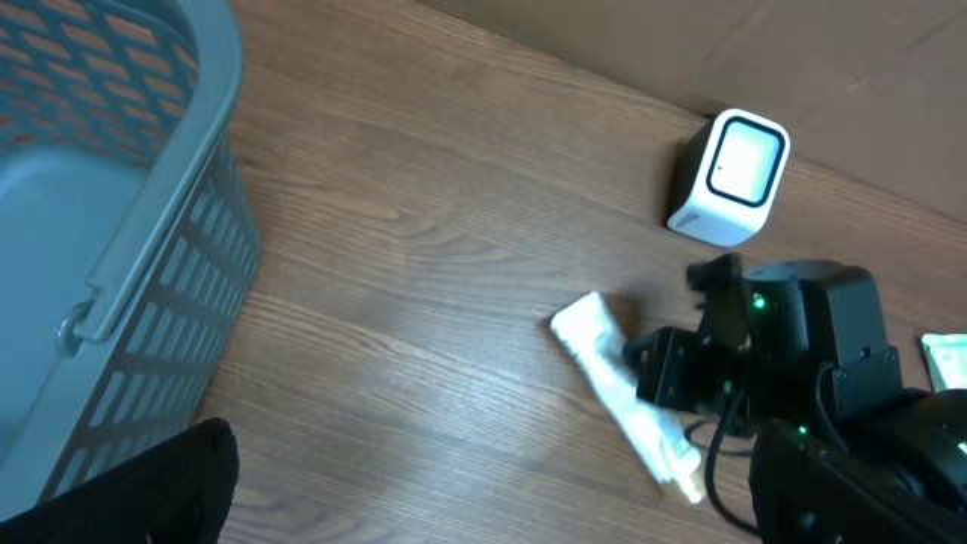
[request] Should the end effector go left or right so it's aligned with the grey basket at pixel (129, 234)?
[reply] left
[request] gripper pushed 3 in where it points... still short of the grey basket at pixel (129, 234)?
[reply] yes
